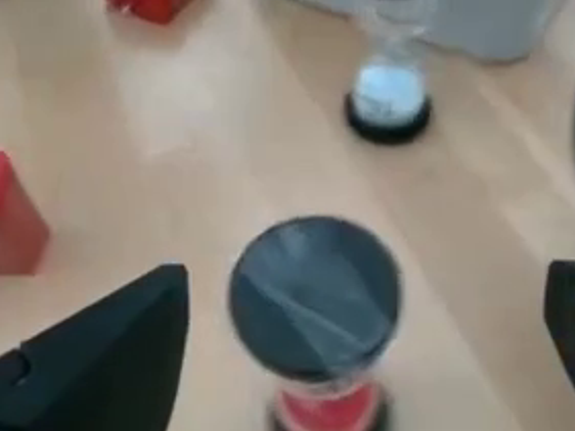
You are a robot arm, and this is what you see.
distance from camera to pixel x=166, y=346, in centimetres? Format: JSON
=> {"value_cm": 9.8}
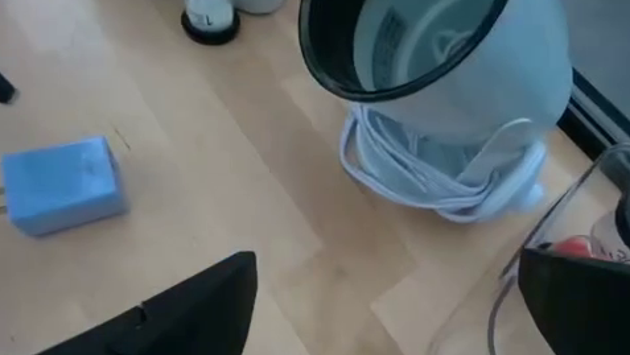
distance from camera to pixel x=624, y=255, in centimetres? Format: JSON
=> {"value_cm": 21.3}
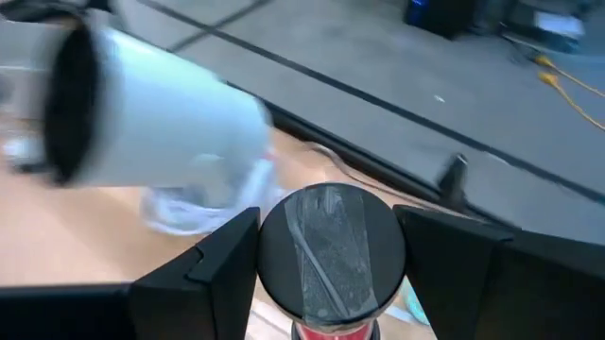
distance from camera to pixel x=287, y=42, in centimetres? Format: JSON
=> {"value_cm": 221.9}
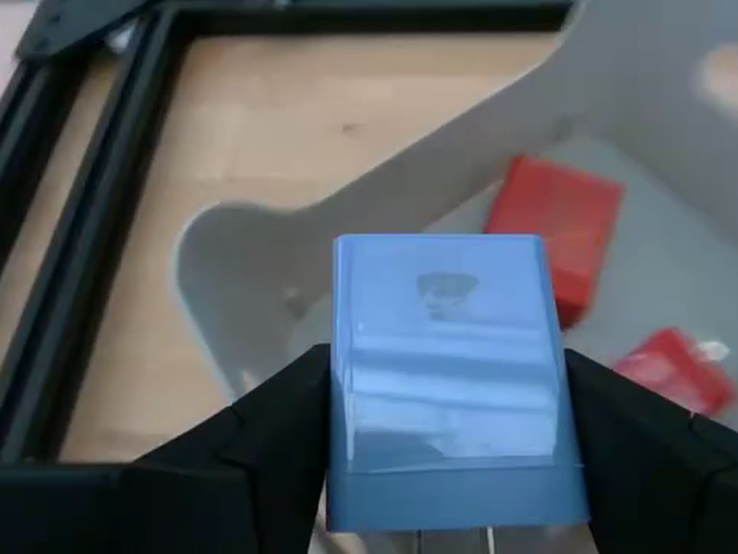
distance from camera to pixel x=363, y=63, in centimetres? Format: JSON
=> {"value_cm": 27.2}
